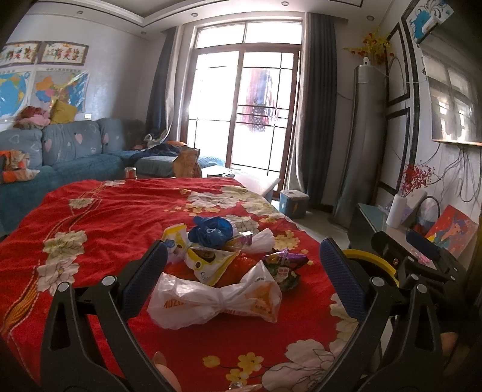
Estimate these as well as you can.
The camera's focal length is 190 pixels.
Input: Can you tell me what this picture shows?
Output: A black robot gripper is held open over a table with a red floral cloth and a pile of crumpled wrappers, in a living room with a blue sofa and tall windows.
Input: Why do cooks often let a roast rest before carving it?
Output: Resting helps the meat keep more of its juices when it is cut.
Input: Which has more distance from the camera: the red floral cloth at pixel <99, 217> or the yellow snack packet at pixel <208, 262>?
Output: Comparing the yellow snack packet at pixel <208, 262> with the red floral cloth at pixel <99, 217>, the object at greater depth is the red floral cloth.
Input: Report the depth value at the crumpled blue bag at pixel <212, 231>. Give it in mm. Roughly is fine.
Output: The crumpled blue bag at pixel <212, 231> has a depth from the camera of 281mm.
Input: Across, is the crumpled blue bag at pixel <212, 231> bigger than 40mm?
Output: Yes.
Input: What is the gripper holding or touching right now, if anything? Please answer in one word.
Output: Nothing
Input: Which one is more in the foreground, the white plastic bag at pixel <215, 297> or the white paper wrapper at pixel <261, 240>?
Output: Weighing the white plastic bag at pixel <215, 297> against the white paper wrapper at pixel <261, 240> for camera distance, the nearer is the white plastic bag.
